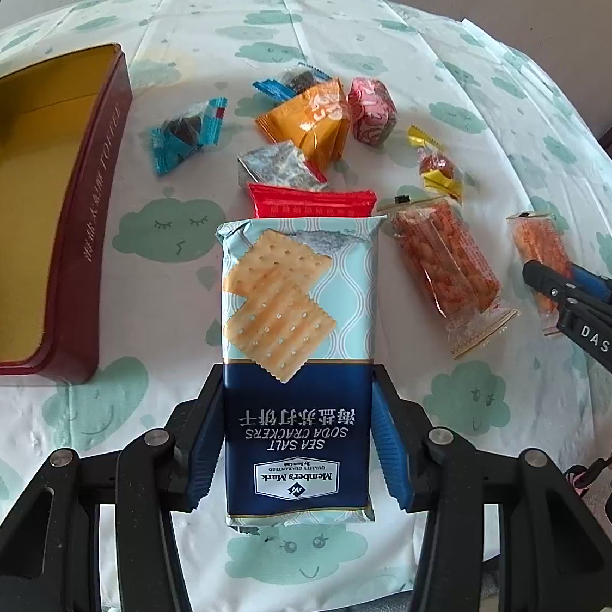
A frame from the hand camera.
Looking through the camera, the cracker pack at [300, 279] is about 0.108 meters away.
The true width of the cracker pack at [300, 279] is 0.047 meters.
